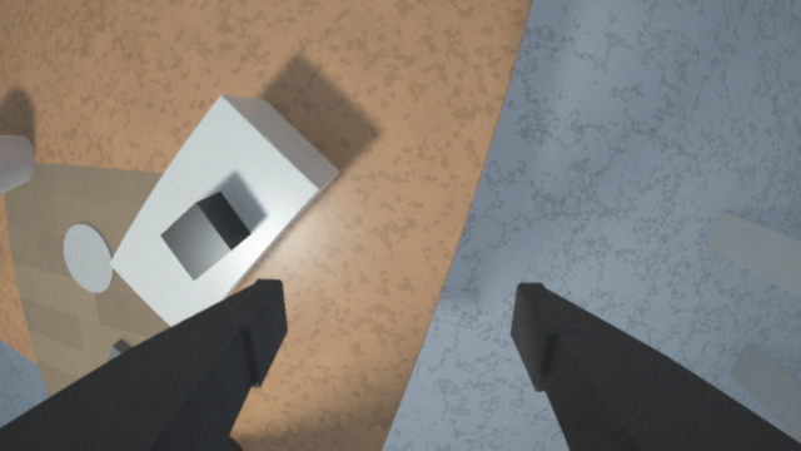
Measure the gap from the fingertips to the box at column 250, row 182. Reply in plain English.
Around 7.6 inches, I'd say.
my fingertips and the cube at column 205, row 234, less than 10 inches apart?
yep
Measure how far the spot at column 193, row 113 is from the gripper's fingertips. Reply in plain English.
About 13.0 inches from the spot at column 193, row 113.
